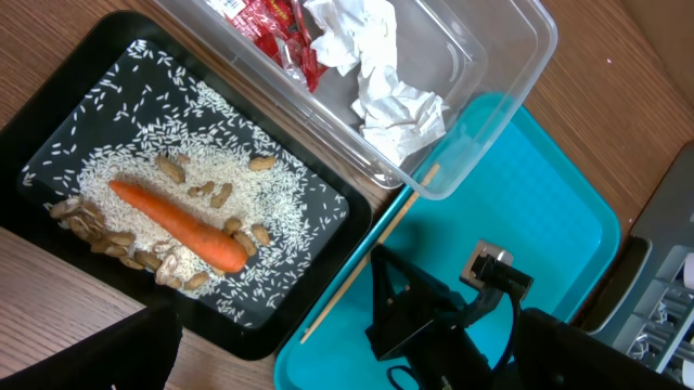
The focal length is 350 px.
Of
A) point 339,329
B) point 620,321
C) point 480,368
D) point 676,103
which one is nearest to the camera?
point 480,368

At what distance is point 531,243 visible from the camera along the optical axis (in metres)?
0.442

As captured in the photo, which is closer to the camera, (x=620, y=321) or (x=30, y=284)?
(x=30, y=284)

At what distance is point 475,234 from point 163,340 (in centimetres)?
38.3

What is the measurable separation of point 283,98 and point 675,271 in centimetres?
51.7

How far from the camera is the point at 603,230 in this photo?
47.2 centimetres

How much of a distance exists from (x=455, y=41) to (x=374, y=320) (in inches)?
11.68

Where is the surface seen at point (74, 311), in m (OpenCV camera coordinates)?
(-0.243, 0.102, 0.309)

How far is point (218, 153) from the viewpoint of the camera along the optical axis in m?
0.323

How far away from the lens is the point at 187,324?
1.045 feet

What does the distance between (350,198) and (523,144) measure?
0.222m

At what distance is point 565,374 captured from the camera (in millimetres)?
75

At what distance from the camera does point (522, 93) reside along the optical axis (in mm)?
290

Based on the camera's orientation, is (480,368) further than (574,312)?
No

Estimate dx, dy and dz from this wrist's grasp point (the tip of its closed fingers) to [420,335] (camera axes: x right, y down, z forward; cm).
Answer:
(5.8, 7.7, 18.3)

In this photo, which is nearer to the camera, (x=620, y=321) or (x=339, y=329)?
(x=339, y=329)

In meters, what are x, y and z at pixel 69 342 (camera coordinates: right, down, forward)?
(-0.249, 0.131, 0.311)

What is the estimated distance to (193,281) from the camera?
1.078 ft

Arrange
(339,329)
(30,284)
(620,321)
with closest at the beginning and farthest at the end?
(30,284) → (339,329) → (620,321)

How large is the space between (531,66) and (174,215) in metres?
0.330

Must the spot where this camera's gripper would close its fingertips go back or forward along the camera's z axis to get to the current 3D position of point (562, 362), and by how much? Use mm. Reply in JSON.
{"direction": "back", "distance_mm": 20}

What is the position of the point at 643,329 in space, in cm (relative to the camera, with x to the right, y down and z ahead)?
(36.1, 16.4, 42.6)

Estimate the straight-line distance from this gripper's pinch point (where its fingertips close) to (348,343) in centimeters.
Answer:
32.1

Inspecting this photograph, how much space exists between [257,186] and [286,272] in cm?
9.2

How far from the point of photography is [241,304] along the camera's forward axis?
34.9cm

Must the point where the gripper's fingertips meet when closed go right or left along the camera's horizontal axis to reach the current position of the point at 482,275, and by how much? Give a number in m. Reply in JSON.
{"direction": "right", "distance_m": 0.106}

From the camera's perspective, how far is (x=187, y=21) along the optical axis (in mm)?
300
